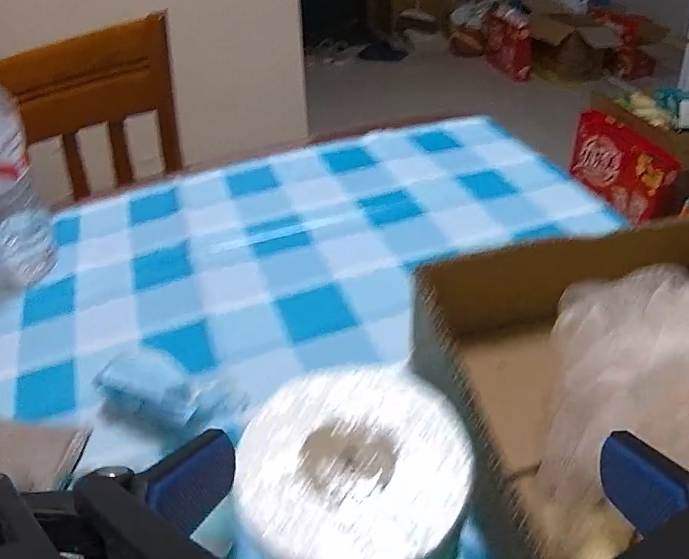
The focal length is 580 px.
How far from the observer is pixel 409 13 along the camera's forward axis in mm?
3439

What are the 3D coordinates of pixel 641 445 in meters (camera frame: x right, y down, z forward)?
(0.065, 0.037, 0.112)

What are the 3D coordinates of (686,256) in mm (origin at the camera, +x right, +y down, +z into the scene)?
(263, -20, 390)

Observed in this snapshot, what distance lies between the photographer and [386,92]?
9.057 ft

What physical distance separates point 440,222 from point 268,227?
15.7 cm

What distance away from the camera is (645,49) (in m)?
2.919

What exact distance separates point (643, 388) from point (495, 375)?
14.1cm

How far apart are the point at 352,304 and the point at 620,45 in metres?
3.152

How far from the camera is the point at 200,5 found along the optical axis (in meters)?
1.786

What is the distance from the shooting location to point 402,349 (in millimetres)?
397

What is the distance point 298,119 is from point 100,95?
1444 millimetres

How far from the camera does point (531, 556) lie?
0.209 meters

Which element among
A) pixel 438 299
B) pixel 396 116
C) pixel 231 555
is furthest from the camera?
pixel 396 116

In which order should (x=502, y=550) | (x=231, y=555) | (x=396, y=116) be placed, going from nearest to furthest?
1. (x=502, y=550)
2. (x=231, y=555)
3. (x=396, y=116)

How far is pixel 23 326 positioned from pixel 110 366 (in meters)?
0.149

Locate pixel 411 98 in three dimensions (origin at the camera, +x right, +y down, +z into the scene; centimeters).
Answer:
(31.0, -88.0, 268.6)

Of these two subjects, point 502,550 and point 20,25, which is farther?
point 20,25

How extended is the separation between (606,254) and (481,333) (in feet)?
0.342

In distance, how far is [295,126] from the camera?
219.2 centimetres

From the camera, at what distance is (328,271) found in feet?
1.538

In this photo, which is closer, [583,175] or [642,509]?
[642,509]

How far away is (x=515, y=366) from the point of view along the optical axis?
359 millimetres

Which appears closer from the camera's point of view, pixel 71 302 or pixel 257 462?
pixel 257 462
